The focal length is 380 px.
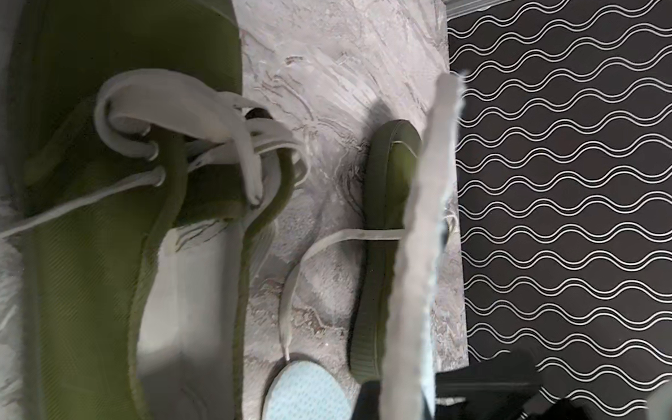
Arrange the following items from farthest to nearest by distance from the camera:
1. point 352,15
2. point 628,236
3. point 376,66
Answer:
point 628,236 > point 376,66 > point 352,15

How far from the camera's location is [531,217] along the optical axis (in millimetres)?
612

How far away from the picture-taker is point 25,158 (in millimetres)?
165

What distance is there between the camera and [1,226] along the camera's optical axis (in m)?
0.181

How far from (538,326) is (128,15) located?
26.12 inches

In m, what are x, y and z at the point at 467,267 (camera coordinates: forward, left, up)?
(0.684, -0.248, -0.099)

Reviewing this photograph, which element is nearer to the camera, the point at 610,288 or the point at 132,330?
the point at 132,330

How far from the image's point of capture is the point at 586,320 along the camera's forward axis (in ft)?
1.840

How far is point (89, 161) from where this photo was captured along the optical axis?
166 millimetres

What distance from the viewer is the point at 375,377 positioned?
0.347 m

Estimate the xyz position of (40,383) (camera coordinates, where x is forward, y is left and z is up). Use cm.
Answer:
(16.2, 10.6, -5.9)

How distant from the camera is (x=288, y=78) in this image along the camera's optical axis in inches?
12.62

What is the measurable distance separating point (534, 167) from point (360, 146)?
1.234ft

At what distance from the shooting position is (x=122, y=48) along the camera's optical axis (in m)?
0.181

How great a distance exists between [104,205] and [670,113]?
0.684 m

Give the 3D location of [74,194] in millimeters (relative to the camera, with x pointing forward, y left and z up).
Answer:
(165, 99, 6)

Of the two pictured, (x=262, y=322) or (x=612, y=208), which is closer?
(x=262, y=322)

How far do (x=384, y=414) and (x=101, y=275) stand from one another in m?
0.143

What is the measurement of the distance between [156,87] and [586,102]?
639 mm

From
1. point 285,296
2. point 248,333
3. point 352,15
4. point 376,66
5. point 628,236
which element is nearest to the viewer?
point 248,333

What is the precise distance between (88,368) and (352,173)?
0.268 metres

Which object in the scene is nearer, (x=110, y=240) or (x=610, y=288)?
(x=110, y=240)

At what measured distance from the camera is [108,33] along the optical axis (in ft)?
0.584
